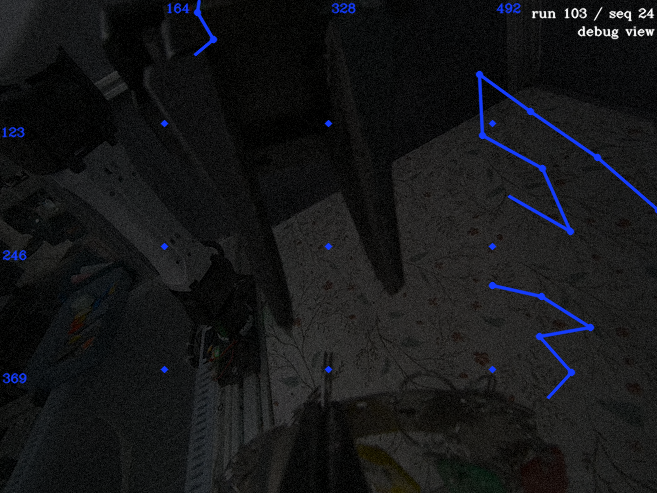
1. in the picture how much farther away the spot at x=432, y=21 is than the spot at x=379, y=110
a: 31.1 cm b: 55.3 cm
b
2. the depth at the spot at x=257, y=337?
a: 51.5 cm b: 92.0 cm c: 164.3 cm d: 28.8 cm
a
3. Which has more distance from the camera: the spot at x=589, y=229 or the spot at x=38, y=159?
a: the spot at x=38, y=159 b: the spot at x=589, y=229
b
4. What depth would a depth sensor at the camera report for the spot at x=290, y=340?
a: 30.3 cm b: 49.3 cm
b
